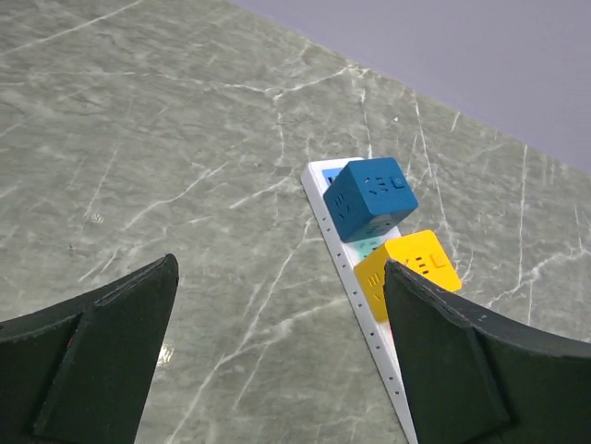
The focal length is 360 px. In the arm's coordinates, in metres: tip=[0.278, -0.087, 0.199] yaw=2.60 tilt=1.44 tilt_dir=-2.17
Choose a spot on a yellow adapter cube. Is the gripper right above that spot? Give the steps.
Yellow adapter cube: at (419, 250)
Where the gripper would land: (200, 353)
Offset right in the image ≈ 0.161 m
Offset up in the image ≈ 0.083 m
Image right, in the arm's axes = (cos(yaw), sin(yaw)) = (cos(2.60), sin(2.60)) = (-0.857, 0.516)
Image up, in the arm's axes = (-sin(yaw), cos(yaw)) = (-0.516, -0.857)
Move = offset right × image right + offset up × image up = 0.161 × (-0.857, 0.516) + 0.083 × (-0.516, -0.857) = (-0.181, 0.012) m
Goal = tip + move = (0.278, -0.087) + (-0.181, 0.012) = (0.097, -0.075) m
Length of the move = √((-0.181)² + 0.012²) = 0.181 m
Lined up (within 0.02 m)? 0.181 ≥ 0.02, so no
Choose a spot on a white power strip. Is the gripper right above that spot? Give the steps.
White power strip: at (347, 254)
Where the gripper would land: (200, 353)
Offset right in the image ≈ 0.126 m
Offset up in the image ≈ 0.099 m
Image right, in the arm's axes = (cos(yaw), sin(yaw)) = (cos(2.60), sin(2.60)) = (-0.857, 0.516)
Image up, in the arm's axes = (-sin(yaw), cos(yaw)) = (-0.516, -0.857)
Move = offset right × image right + offset up × image up = 0.126 × (-0.857, 0.516) + 0.099 × (-0.516, -0.857) = (-0.159, -0.020) m
Goal = tip + move = (0.278, -0.087) + (-0.159, -0.020) = (0.119, -0.107) m
Length of the move = √((-0.159)² + (-0.020)²) = 0.160 m
Lined up (within 0.02 m)? 0.160 ≥ 0.02, so no
